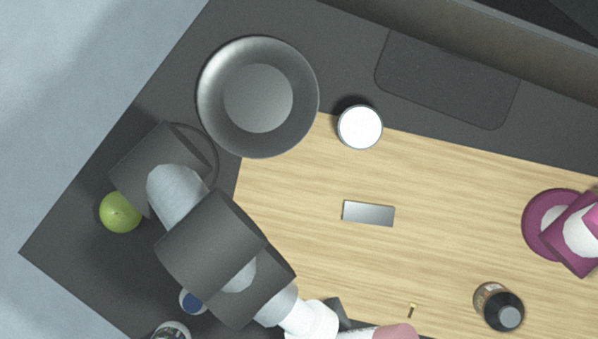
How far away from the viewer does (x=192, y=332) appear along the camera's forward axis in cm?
144.4

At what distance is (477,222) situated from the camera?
143.4 centimetres

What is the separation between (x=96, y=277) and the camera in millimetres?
1440

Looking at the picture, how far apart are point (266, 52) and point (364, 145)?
231mm

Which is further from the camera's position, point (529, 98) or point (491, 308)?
point (529, 98)

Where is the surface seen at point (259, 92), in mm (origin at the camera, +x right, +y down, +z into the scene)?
(-63, -120, 1420)

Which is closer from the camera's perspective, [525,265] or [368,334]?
[368,334]

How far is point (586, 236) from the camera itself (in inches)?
42.22

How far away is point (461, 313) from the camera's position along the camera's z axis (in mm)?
1442

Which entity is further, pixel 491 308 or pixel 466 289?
pixel 466 289

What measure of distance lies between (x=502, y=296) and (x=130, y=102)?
1.085 meters

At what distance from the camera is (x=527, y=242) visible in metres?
1.413

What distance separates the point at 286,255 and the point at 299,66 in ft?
0.979

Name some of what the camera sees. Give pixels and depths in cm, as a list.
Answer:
- bottle (498,306): 133.2 cm
- plate (257,97): 142.0 cm

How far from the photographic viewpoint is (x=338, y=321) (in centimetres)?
126.7

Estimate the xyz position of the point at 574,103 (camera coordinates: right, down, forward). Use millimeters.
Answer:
(435, -104, 1426)

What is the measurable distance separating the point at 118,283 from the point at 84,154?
0.731 metres

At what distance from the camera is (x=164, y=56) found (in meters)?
2.095
